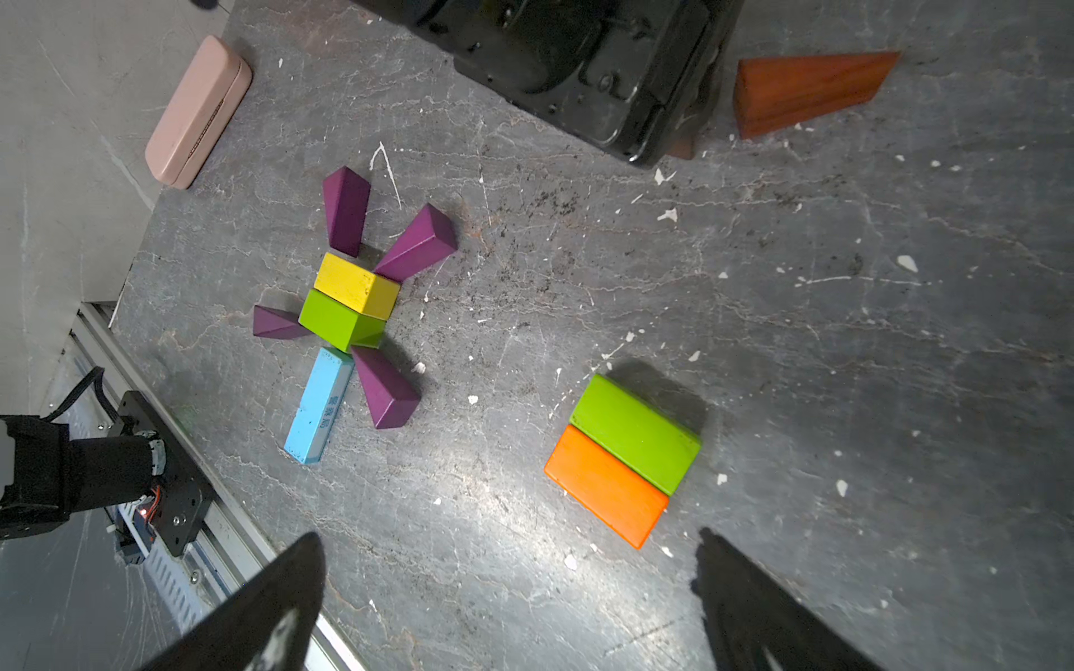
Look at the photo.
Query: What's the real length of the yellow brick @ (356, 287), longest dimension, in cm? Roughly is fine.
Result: Best guess, 6 centimeters.
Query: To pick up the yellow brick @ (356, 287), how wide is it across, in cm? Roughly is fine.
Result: Just about 3 centimeters.
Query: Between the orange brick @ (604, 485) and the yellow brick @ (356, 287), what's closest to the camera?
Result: The closer one is the orange brick.
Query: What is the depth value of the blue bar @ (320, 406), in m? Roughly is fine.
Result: 0.30 meters or so.
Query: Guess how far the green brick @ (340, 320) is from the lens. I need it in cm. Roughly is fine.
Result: Its depth is about 28 centimeters.
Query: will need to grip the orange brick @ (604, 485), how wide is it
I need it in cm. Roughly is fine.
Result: The orange brick @ (604, 485): about 3 centimeters.
